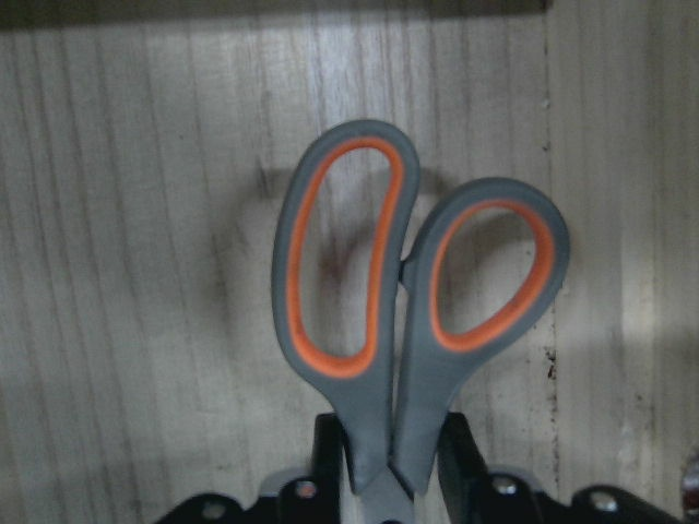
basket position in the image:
Not in this picture.
farthest of the scissors at (x=371, y=404) and the point at (x=25, y=393):
point at (x=25, y=393)
the point at (x=560, y=399) depth from viewpoint (meters):
0.174
the point at (x=201, y=397) distance to camera (meters):
0.166
